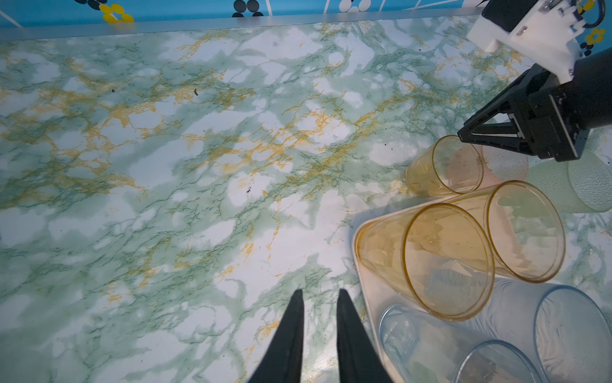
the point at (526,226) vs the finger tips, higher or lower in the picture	higher
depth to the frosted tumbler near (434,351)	18 cm
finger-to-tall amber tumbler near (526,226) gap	25 cm
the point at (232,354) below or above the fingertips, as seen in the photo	below
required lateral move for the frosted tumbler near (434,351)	right
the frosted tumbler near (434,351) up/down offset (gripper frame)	11 cm down
